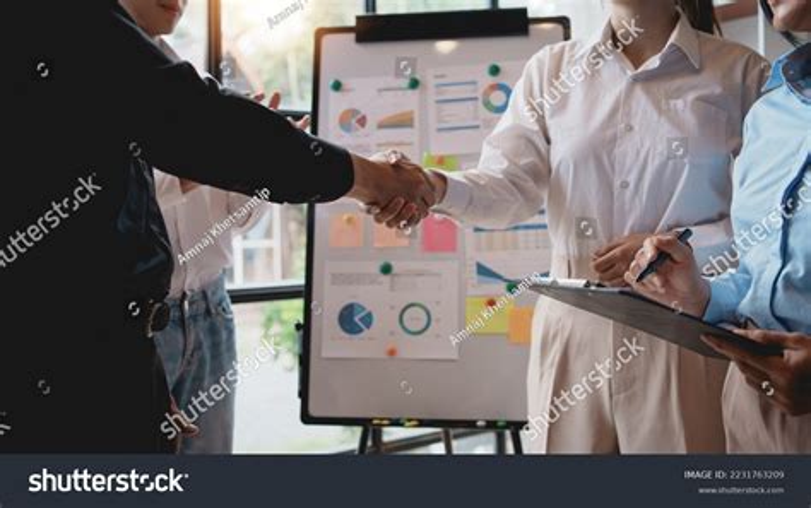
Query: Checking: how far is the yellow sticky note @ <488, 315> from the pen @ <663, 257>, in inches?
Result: 27.6 inches
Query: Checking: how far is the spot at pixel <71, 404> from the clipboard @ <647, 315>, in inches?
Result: 24.9 inches
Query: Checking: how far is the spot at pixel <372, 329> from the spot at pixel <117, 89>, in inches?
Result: 35.9 inches
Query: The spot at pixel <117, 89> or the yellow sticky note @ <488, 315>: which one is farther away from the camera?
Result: The yellow sticky note @ <488, 315>
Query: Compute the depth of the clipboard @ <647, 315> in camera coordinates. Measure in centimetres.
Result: 123.9 centimetres
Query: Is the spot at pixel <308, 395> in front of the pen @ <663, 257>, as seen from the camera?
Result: No
